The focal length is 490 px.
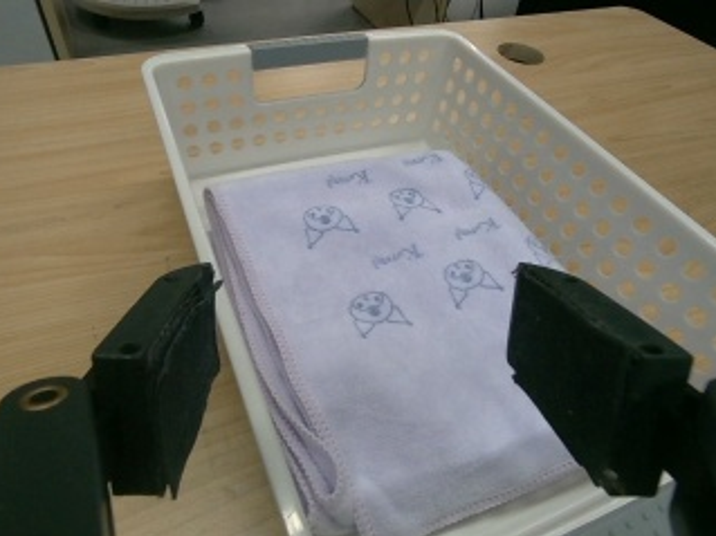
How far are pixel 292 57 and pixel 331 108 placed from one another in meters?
0.05

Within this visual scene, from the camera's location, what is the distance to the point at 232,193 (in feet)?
0.84

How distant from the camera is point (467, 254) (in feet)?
0.87

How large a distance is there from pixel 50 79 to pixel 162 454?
1.434 ft

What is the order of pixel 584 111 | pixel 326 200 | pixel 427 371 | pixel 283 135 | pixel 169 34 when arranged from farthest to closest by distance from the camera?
pixel 169 34 → pixel 584 111 → pixel 283 135 → pixel 326 200 → pixel 427 371

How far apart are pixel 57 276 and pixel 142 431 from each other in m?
0.24

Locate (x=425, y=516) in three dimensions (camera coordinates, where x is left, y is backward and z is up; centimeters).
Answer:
(-2.6, -19.5, -9.9)

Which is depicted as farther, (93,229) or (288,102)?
(288,102)

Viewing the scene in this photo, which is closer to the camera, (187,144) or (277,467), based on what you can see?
(277,467)

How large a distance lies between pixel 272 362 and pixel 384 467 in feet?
0.21

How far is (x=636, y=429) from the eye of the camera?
75 millimetres

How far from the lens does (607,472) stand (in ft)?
0.26

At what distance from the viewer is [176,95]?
28.0cm

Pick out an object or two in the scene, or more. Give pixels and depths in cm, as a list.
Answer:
- towel (398, 303): 24.2 cm

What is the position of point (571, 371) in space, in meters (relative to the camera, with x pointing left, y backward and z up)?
(-0.036, -0.087, -0.018)

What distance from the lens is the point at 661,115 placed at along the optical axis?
0.47 metres

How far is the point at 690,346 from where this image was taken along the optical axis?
23.6 centimetres

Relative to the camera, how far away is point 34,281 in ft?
0.83
